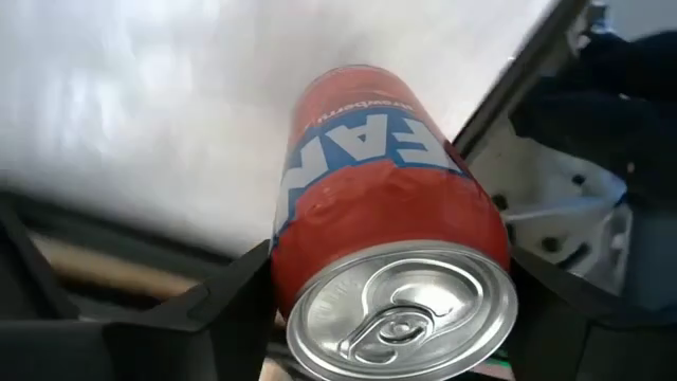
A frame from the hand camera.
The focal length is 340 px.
When you look at this photo, can you tell me which of the two, the point at (129,251) or the point at (311,232), is positioned farther away from the camera that took it?
point at (129,251)
Give the 3D distance separating the point at (129,251) and the point at (89,72). I need it in centimeters.
10.6
Who's closer to the camera, the point at (239,293) or the point at (316,31)?
point at (239,293)
For this image, determine the depth of the point at (89,72). I need it in centimeters.
17.2
Work out how far the point at (365,288) is from the camera's viewpoint. I need it in centimeters.
7.1
Compute the depth of the point at (219,242) in camera coordinates. I need it in centimeters.
24.0
need distance the point at (239,293) to the point at (219,242)
I need it in centimeters.
17.8
